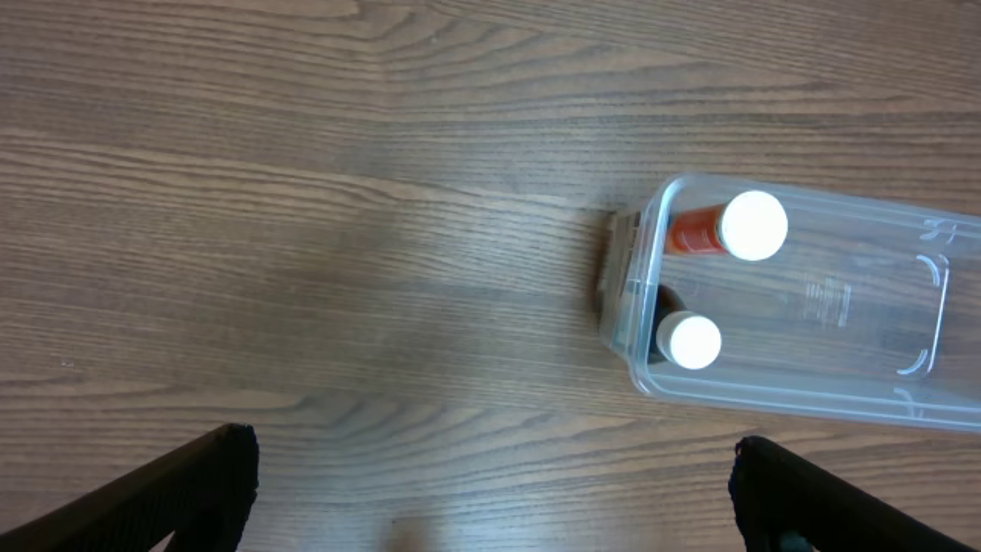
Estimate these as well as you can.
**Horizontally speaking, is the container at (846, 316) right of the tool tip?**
yes

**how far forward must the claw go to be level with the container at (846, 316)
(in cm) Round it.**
Approximately 28cm.

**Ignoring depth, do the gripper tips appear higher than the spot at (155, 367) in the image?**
No.

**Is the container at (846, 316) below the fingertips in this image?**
No.

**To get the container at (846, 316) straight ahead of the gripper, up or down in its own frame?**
Down.

